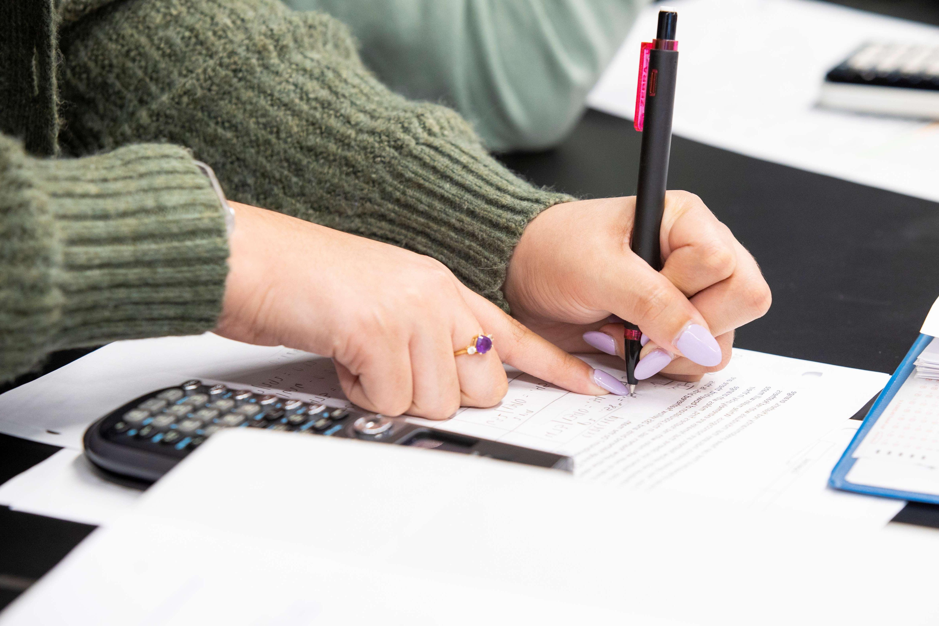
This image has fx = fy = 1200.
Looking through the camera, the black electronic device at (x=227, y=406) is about 428 mm away.
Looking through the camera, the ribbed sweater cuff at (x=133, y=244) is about 409 mm away.
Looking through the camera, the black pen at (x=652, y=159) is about 461 mm away.
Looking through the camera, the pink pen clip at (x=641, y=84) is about 459 mm away.
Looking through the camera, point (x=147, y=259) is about 411 mm away.
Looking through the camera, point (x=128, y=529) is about 342 mm away.
